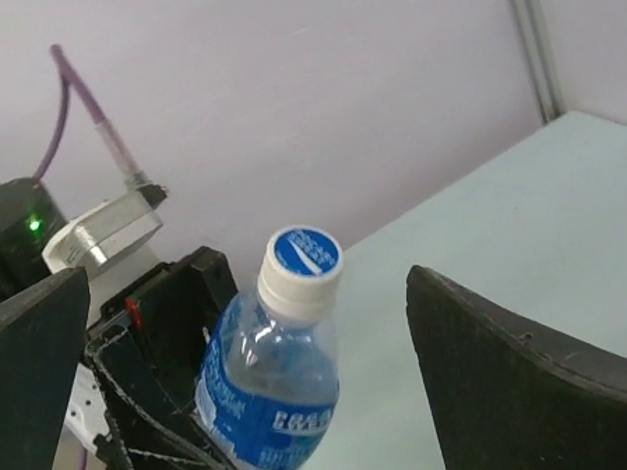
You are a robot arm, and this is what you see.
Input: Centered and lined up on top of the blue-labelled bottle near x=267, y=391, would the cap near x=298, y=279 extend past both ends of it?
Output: No
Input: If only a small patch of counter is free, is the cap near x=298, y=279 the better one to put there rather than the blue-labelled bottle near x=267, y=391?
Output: Yes
